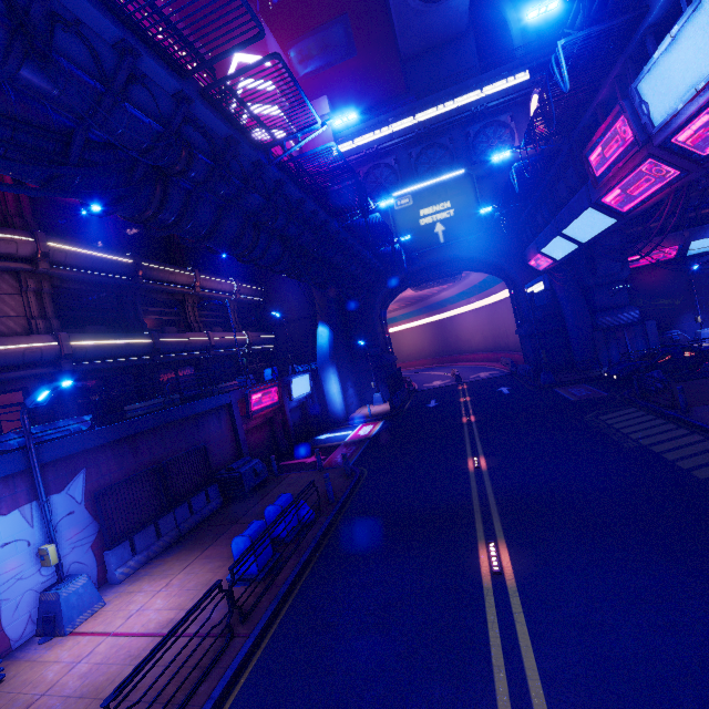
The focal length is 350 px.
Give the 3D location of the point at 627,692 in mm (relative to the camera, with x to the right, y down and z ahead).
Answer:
(3791, 4699, 4922)

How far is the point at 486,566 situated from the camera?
26.6 ft

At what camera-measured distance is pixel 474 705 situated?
5.21 metres

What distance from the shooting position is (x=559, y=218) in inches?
782

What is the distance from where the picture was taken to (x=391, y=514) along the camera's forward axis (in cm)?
1159

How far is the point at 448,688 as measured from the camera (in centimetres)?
554

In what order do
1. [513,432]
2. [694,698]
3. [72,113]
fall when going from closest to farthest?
[694,698]
[72,113]
[513,432]

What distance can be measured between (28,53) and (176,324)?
20.0 m

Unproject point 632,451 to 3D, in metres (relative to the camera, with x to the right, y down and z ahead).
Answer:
(9.59, 3.35, 12.25)

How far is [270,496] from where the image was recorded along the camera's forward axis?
15172 mm

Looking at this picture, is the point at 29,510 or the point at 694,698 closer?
the point at 694,698

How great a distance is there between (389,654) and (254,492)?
11163 millimetres

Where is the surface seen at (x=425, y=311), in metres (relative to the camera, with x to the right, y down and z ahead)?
(12.42, -7.41, 61.62)

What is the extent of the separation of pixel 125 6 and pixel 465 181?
94.6ft

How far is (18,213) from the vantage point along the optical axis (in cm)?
1623

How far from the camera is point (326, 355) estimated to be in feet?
94.1

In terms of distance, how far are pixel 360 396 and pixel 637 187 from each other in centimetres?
2557

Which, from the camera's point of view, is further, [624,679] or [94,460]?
[94,460]

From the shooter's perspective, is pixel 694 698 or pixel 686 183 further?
pixel 686 183

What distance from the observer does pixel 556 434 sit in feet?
50.7

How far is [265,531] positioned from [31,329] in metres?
14.8

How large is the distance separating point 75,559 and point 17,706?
3852 millimetres

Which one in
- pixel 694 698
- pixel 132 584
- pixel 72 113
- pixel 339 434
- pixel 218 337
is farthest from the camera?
pixel 218 337
